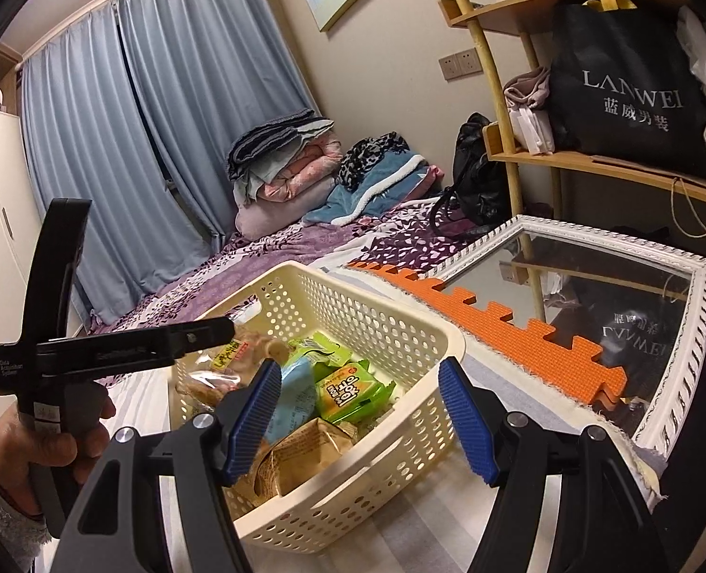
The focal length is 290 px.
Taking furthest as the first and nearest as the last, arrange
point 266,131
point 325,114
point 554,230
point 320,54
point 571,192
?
point 325,114
point 320,54
point 266,131
point 571,192
point 554,230

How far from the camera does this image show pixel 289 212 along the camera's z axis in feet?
4.49

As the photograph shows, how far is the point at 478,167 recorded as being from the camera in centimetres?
63.6

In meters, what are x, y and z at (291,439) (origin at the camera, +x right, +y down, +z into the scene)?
(-0.038, 0.093, 0.157)

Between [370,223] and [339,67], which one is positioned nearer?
[370,223]

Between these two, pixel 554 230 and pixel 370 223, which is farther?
pixel 370 223

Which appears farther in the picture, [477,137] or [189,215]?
[189,215]

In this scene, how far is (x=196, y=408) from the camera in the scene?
0.696ft

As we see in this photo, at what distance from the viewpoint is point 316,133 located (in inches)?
48.70

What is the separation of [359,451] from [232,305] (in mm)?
282

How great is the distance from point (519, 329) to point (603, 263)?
203 mm

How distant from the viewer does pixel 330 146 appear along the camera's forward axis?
1.31 m

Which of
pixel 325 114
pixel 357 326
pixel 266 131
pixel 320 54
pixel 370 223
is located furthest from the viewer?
pixel 325 114

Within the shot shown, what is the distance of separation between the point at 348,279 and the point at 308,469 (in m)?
0.40

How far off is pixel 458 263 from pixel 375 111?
1.11m

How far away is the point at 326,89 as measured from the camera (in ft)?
4.76

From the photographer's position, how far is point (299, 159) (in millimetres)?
1299

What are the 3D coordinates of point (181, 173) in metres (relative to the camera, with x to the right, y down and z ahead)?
(-0.932, -0.610, 1.295)

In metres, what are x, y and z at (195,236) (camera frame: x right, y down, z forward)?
(-0.856, -0.272, 1.409)

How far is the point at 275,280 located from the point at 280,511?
11.82 inches

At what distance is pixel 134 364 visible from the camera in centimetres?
11.1

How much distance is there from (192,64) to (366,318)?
6.201 feet

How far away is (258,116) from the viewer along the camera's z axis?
4.944 ft
